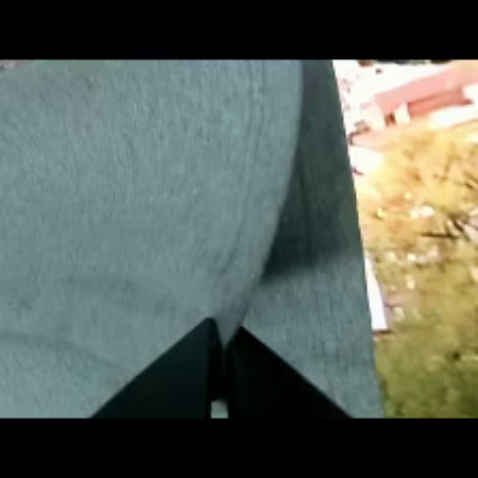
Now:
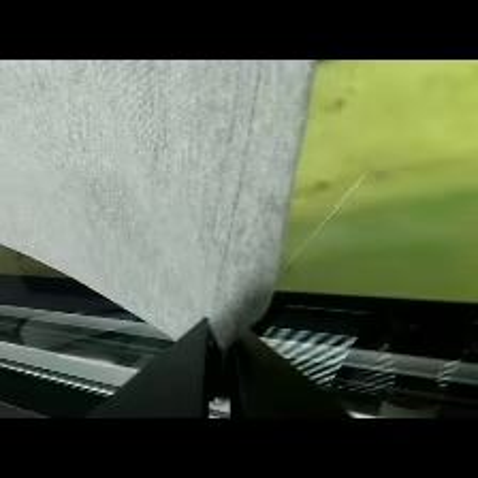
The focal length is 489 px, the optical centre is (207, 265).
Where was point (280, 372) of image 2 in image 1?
on the gripper
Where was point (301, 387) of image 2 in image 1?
on the gripper
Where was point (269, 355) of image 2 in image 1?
on the gripper
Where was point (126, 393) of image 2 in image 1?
on the gripper
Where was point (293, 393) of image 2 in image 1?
on the gripper
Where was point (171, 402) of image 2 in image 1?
on the gripper
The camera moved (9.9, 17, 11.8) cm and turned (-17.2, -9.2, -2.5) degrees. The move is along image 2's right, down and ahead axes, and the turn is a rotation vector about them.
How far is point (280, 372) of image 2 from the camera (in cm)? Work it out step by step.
In image 1: it moves with the camera, so can't triangulate
Depth by eye ~ 12.1 cm
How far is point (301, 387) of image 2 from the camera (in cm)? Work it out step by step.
In image 1: it moves with the camera, so can't triangulate
Depth by eye ~ 11.3 cm
